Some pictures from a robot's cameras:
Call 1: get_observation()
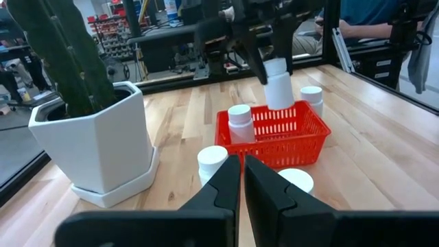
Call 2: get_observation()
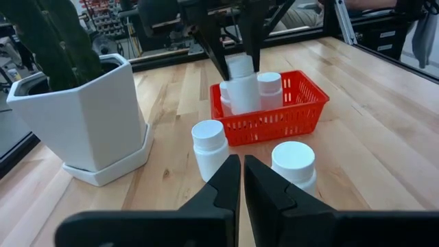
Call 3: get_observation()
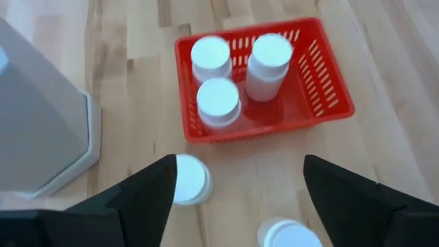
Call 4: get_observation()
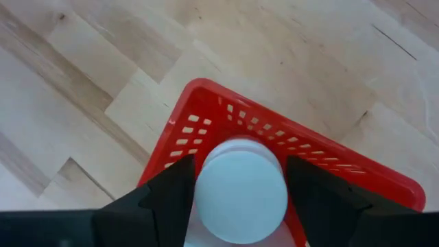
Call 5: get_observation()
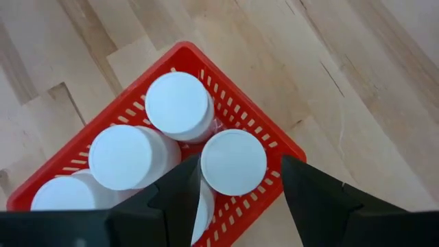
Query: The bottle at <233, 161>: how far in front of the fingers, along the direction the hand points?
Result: Approx. 0.9 cm.
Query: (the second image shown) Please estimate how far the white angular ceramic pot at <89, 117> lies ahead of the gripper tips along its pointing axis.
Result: Approx. 15.3 cm.
